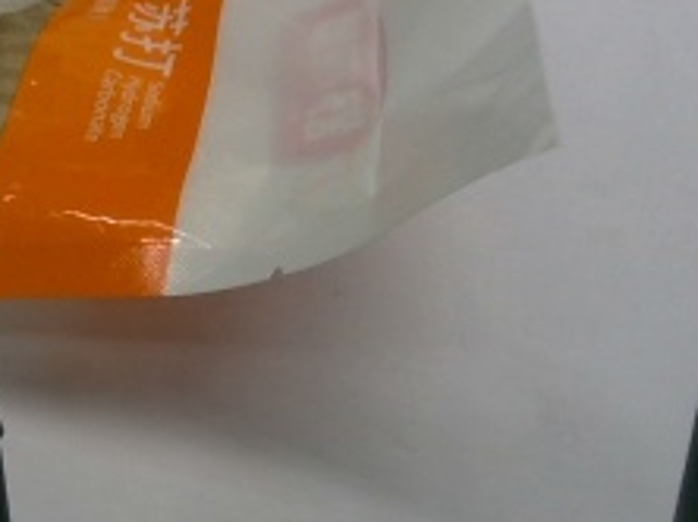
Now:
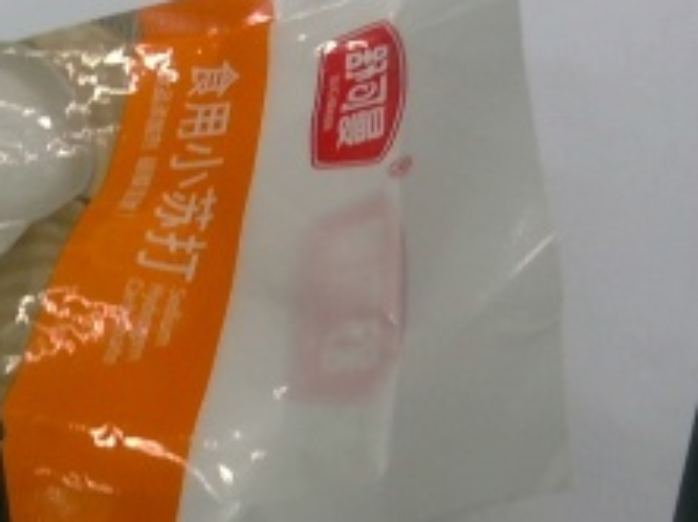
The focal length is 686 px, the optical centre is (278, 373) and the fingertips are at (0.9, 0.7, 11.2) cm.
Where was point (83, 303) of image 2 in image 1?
[60, 89]
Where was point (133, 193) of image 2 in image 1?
[104, 1]
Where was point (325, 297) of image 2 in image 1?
[306, 78]
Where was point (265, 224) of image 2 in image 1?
[242, 25]
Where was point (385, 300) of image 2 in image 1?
[365, 74]
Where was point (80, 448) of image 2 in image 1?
[63, 214]
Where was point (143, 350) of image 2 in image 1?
[124, 131]
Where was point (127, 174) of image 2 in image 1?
out of view
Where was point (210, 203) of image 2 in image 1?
[184, 11]
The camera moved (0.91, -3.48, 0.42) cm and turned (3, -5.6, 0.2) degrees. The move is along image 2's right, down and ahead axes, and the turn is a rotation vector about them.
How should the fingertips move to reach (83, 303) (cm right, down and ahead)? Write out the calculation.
Same point in image 1: (60, 89)
Lens distortion: small
Without the rotation = (60, 89) rotated by (-3, 5.6, -0.2) degrees = (134, 137)
Shift in y = 137 - 303 = -166 px
Pixels from centre = 137 - 373 = -236 px
Depth = (focal length × move down - pixels from centre × move ahead) / shift = (686 × (-3.48) - (-236) × 0.42) / (-166) = (-2387.28 - (-99.12)) / (-166) = -2288.16 / (-166) = 13.8 cm
Right of the camera = (x - centre x) × depth / focal length = (83 - 278) × 13.8 / 686 = -3.9 cm
Down from the camera = (y - centre y) × depth / focal length = (303 - 373) × 13.8 / 686 = -1.4 cm
Offset = (right, down, depth) - fingertips = (-3.9, -1.4, 13.8) - (0.9, 0.7, 11.2) = (-4.8, -2.1, 2.6) cm
Between the fingers? no
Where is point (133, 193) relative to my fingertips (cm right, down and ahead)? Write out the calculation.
Same point in image 1: (104, 1)
Lens distortion: small
Without the rotation = (104, 1) rotated by (-3, 5.6, -0.2) degrees = (176, 53)
Shift in y = 53 - 193 = -140 px
Pixels from centre = 53 - 373 = -320 px
Depth = (focal length × move down - pixels from centre × move ahead) / shift = (686 × (-3.48) - (-320) × 0.42) / (-140) = (-2387.28 - (-134.4)) / (-140) = -2252.88 / (-140) = 16.1 cm
Right of the camera = (x - centre x) × depth / focal length = (133 - 278) × 16.1 / 686 = -3.4 cm
Down from the camera = (y - centre y) × depth / focal length = (193 - 373) × 16.1 / 686 = -4.2 cm
Offset = (right, down, depth) - fingertips = (-3.4, -4.2, 16.1) - (0.9, 0.7, 11.2) = (-4.3, -4.9, 4.9) cm
Between the fingers? no
